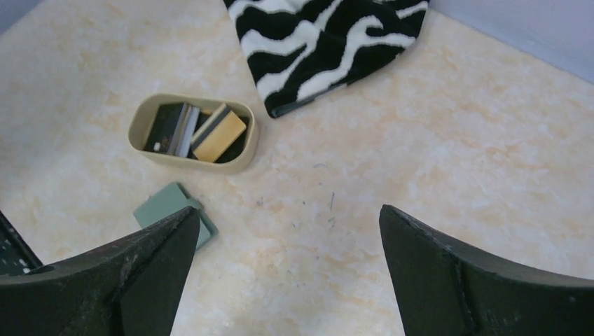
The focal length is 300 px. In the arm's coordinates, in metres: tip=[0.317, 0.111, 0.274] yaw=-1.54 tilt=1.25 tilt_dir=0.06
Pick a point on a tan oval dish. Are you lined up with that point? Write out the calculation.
Tan oval dish: pixel (143, 119)
Where the gripper would land if lowered straight down: (309, 260)
Gap right in the image ≈ -0.253 m
Gap up in the image ≈ 0.207 m
Image right, in the arm's axes = (cos(yaw), sin(yaw)) = (cos(-1.54), sin(-1.54)) = (0.031, -1.000)
Image up, in the arm's axes = (-sin(yaw), cos(yaw)) = (1.000, 0.031)
Move = gap right · image right + gap up · image up = -0.253 · (0.031, -1.000) + 0.207 · (1.000, 0.031) = (0.199, 0.259) m
Target = tip + move = (0.317, 0.111) + (0.199, 0.259) = (0.516, 0.370) m
Distance to move = √(0.199² + 0.259²) = 0.327 m
Lined up (within 0.02 m)? 0.327 ≥ 0.02, so no
